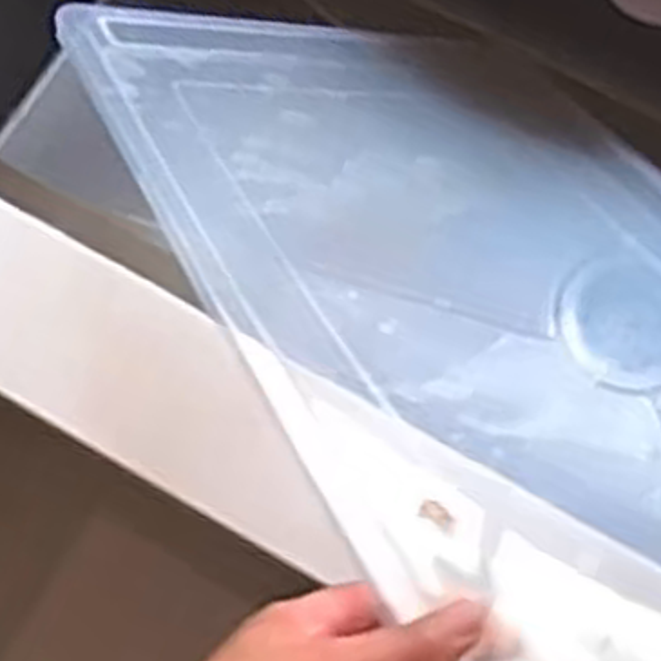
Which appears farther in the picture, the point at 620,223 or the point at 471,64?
the point at 471,64

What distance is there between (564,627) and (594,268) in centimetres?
32.2

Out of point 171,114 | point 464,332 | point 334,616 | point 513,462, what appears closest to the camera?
point 334,616

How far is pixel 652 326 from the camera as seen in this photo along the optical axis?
30.84 inches

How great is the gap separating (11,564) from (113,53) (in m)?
1.830

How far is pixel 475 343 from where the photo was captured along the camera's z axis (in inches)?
27.63

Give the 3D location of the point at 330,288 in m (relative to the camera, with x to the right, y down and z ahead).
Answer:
(0.000, -0.023, 0.705)

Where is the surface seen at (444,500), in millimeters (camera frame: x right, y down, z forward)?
(52, 76, 585)

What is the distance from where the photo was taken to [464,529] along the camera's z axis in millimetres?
577

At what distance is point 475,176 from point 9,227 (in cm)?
31.0

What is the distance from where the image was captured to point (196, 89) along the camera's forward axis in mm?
845

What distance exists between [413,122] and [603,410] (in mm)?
305

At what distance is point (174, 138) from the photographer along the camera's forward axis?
78.2 cm

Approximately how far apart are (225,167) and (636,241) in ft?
0.928

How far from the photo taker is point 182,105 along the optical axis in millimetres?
820

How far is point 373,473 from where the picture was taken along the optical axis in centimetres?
58.6

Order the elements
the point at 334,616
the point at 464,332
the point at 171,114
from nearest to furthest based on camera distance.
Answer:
the point at 334,616, the point at 464,332, the point at 171,114

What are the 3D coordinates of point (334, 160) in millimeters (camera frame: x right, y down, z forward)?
(2, -111, 827)

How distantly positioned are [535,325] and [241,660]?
34.3 centimetres

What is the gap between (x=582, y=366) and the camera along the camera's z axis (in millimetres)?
702

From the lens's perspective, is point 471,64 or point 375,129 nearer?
point 375,129

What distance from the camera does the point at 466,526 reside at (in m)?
0.578
